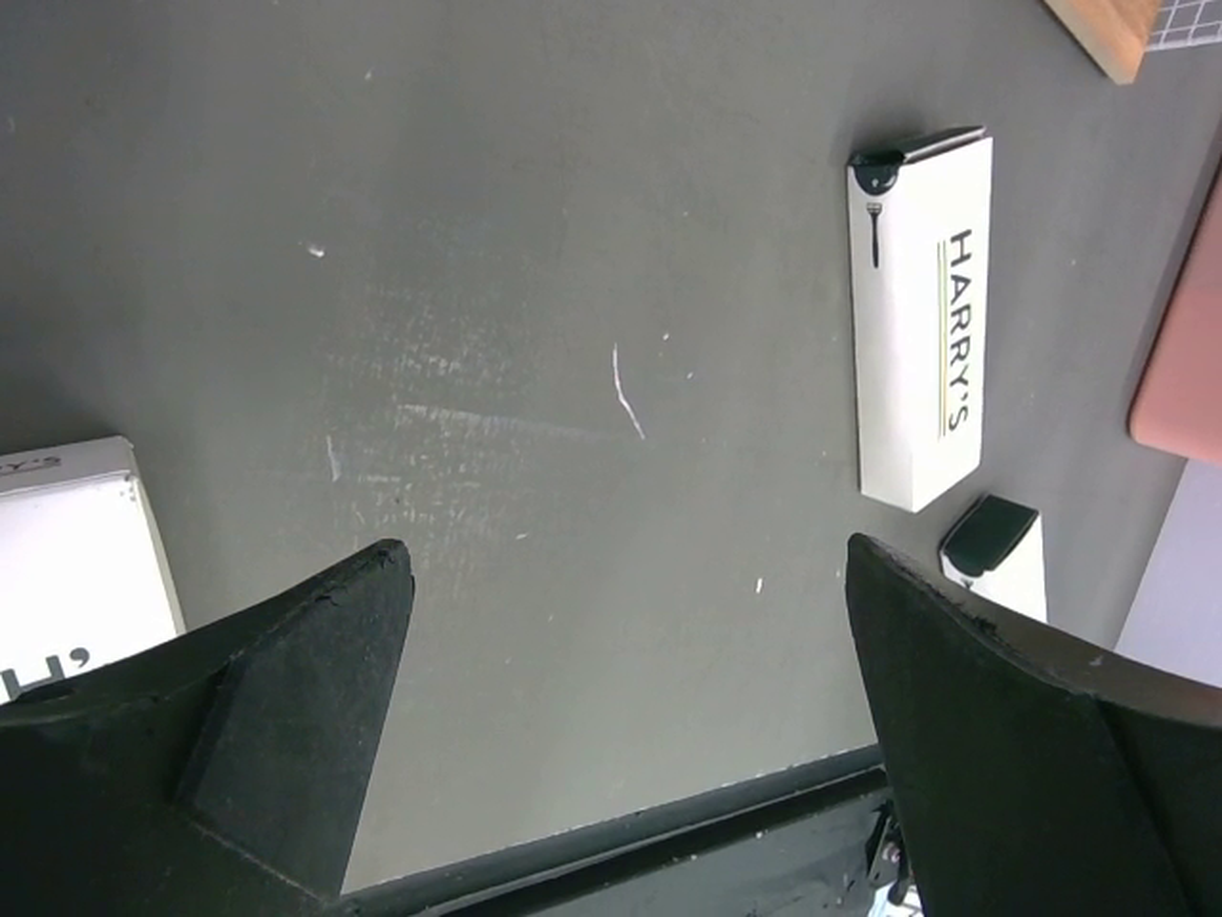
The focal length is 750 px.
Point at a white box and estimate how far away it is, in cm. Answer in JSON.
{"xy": [919, 191], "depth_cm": 30.0}
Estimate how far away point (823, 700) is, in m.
0.432
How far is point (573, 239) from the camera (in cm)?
25.1
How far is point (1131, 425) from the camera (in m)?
0.575
